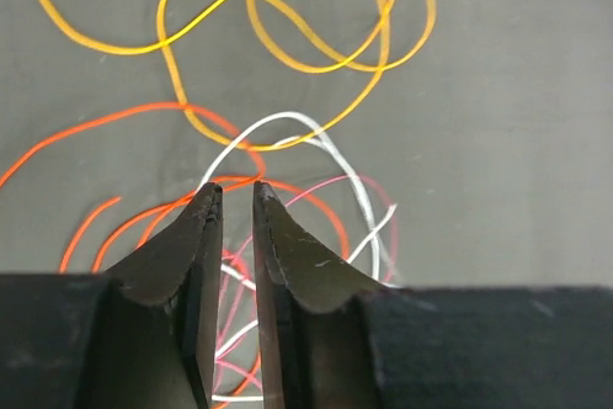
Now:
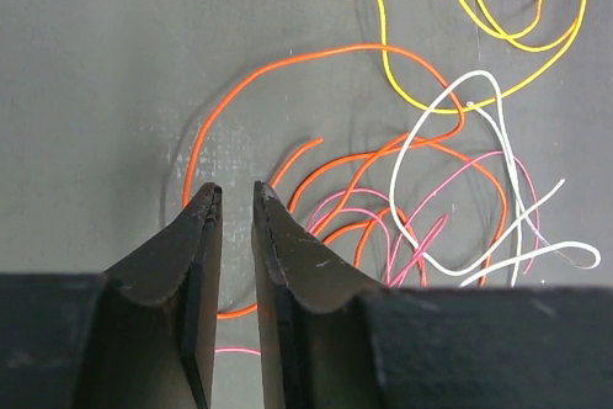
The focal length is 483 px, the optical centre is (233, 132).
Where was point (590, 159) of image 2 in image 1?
[461, 166]
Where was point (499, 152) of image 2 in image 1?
[339, 178]
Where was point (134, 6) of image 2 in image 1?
out of view
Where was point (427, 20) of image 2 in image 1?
[242, 60]
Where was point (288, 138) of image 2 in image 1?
[86, 199]
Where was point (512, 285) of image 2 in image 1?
on the gripper
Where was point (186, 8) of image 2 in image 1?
out of view
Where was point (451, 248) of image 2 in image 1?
hidden
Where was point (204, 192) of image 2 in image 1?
on the gripper
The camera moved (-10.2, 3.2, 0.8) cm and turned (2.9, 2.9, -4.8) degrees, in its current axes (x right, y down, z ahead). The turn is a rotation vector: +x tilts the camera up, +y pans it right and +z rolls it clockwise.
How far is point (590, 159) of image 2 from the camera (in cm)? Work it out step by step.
Match in image 1: (461, 166)
Lens distortion: small
With the camera's turn undone = (461, 166) rotated by (-2.9, -2.9, 4.8) degrees = (428, 207)
Parallax in x = 428 − 590 = -162 px
Pixels from centre = 428 − 233 = 195 px
Depth = (focal length × move right − pixels from centre × move ahead) ÷ parallax = (483 × (-10.2) − 195 × 0.8) ÷ (-162) = (-4926.6 − 156) ÷ (-162) = -5082.6 ÷ (-162) = 31.4 cm
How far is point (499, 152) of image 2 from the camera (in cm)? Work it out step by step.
Match in image 1: (339, 178)
Lens distortion: small
With the camera's turn undone = (339, 178) rotated by (-2.9, -2.9, 4.8) degrees = (309, 210)
Parallax in x = 309 − 499 = -190 px
Pixels from centre = 309 − 233 = 76 px
Depth = (focal length × move right − pixels from centre × move ahead) ÷ parallax = (483 × (-10.2) − 76 × 0.8) ÷ (-190) = (-4926.6 − 60.8) ÷ (-190) = -4987.4 ÷ (-190) = 26.2 cm
